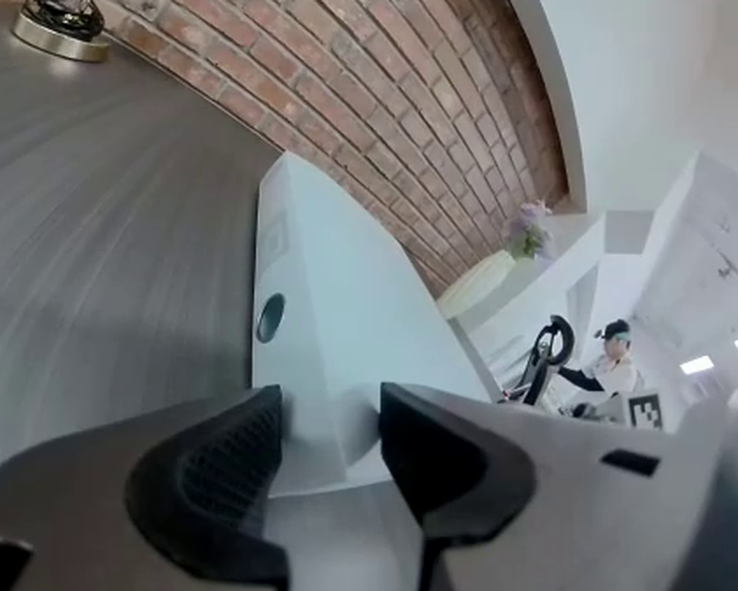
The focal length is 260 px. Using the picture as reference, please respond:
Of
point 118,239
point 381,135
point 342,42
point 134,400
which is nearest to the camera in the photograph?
point 134,400

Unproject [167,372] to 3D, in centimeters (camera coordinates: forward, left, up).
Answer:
(11.0, 9.9, -4.2)

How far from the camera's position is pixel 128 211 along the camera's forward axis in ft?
0.443

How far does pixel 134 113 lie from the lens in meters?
0.189

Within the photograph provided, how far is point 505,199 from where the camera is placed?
0.935m

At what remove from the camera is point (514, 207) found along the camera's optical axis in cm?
99.1

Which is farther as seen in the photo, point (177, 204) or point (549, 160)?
point (549, 160)

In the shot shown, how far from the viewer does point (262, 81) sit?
0.415 metres

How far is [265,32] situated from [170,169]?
0.423m

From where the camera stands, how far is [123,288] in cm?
11.0

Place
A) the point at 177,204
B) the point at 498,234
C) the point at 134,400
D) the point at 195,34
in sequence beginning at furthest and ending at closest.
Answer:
the point at 498,234 → the point at 195,34 → the point at 177,204 → the point at 134,400

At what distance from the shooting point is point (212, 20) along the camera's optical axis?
287 mm

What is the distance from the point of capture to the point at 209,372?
0.131 meters

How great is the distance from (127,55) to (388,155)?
2.101 feet

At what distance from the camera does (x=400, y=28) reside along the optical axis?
421mm

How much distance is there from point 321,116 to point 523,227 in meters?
0.523

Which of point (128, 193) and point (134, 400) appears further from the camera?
point (128, 193)

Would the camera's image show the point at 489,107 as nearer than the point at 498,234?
Yes

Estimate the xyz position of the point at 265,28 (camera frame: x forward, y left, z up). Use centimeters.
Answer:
(33.9, 18.9, 52.2)

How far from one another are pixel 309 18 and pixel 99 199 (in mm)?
551

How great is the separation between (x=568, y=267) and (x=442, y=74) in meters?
1.018

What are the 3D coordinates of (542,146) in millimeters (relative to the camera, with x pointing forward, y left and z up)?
(804, -653, 515)

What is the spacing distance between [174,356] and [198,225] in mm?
126
